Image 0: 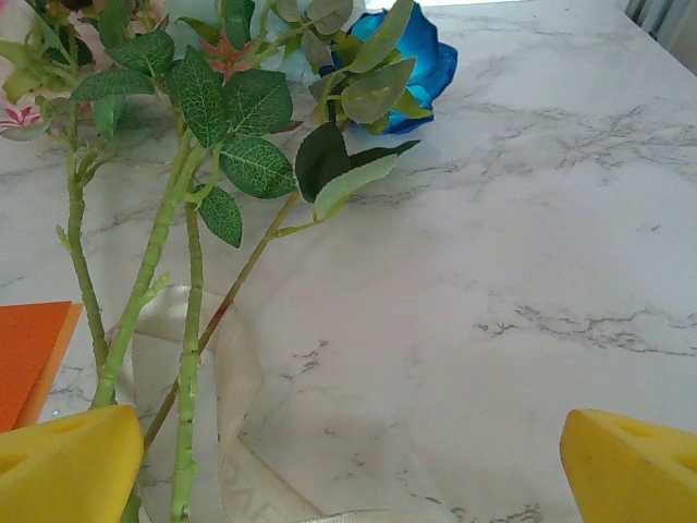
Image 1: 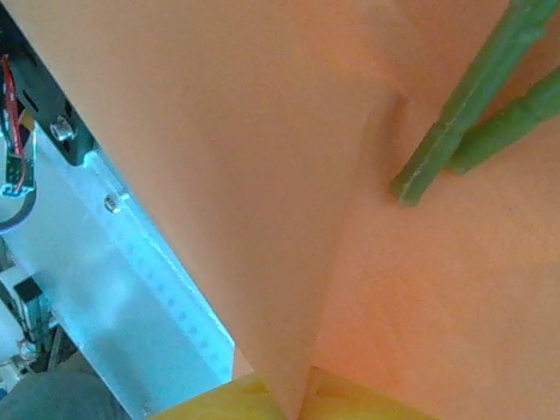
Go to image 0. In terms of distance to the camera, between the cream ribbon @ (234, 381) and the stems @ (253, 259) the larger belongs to the stems.
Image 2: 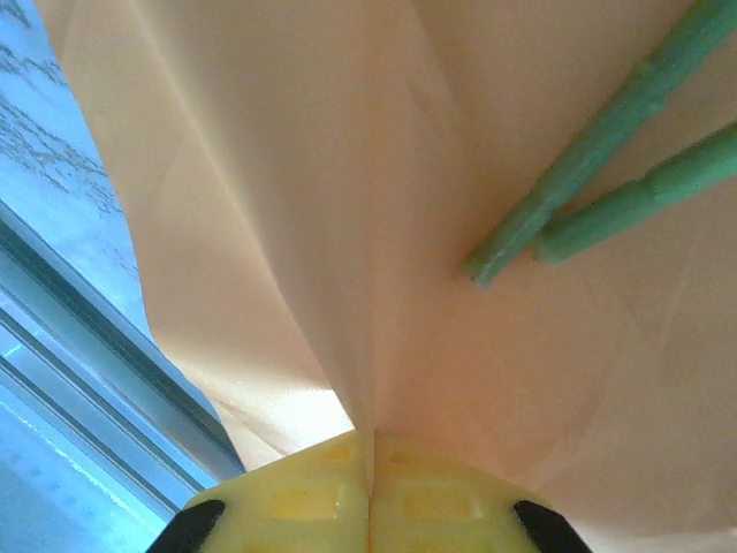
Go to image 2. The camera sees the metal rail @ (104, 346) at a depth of 155 mm.
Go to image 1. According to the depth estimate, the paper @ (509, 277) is 112 mm from the camera.
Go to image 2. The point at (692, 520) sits 100 mm from the camera.
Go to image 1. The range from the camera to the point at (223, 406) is 74 mm.
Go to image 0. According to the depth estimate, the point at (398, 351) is 173 mm from the camera.
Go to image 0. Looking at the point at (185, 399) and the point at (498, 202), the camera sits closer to the point at (185, 399).
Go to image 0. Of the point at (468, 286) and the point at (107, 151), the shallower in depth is the point at (468, 286).
